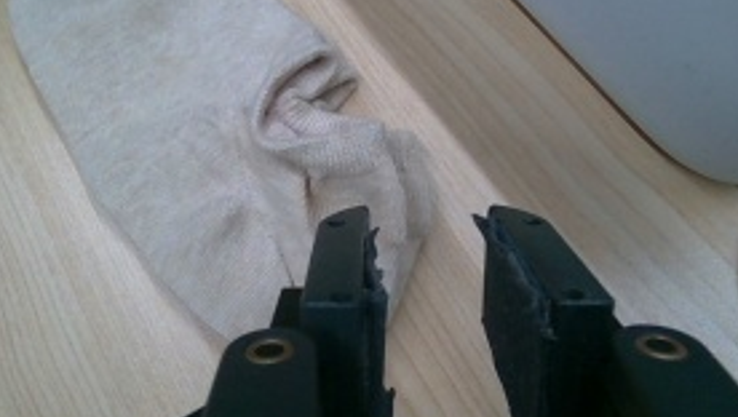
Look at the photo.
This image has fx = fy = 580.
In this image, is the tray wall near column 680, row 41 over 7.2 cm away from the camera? yes
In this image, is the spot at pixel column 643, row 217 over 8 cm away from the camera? yes
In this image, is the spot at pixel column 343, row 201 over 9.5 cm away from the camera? yes
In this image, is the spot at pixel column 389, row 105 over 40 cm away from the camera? no
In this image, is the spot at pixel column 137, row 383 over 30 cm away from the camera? no
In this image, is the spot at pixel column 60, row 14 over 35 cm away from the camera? no
